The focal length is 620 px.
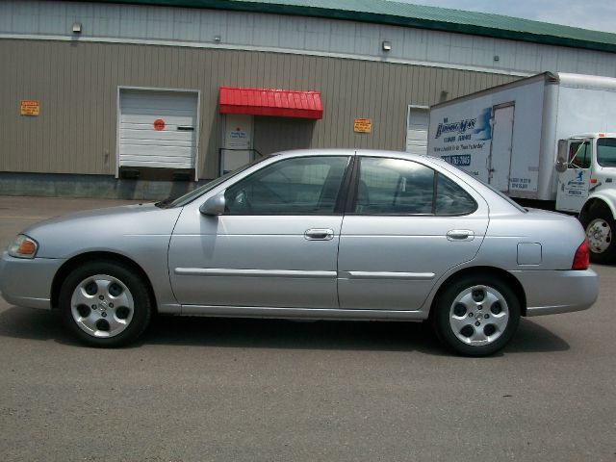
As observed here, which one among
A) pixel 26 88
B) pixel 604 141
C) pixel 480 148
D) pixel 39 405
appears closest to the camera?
pixel 39 405

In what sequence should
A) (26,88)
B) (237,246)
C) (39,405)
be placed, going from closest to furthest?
(39,405) < (237,246) < (26,88)

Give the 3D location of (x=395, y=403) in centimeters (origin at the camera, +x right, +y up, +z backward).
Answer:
(56, -112, -403)

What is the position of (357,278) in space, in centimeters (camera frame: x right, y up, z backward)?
(38, -37, -483)

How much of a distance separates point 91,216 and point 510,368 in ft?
11.6

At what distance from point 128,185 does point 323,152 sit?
53.4 ft

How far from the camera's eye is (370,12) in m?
21.1

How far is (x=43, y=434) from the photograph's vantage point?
135 inches

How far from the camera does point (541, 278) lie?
4.89 metres

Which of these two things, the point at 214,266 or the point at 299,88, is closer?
the point at 214,266

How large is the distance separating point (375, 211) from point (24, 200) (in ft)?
54.2

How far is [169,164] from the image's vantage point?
20.5m

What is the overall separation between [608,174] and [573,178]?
593 millimetres

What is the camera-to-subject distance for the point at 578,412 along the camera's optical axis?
397 centimetres

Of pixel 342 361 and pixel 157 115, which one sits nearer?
pixel 342 361

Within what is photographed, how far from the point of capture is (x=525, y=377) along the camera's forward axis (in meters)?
4.61

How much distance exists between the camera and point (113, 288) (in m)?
4.85

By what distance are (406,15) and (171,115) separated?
28.9 feet

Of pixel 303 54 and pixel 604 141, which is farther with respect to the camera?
pixel 303 54

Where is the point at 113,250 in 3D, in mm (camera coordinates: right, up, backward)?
(-1495, -151, -4770)

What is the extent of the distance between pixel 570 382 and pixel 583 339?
1300mm

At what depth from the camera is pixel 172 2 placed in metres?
19.3

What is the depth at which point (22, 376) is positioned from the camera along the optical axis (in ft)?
14.0
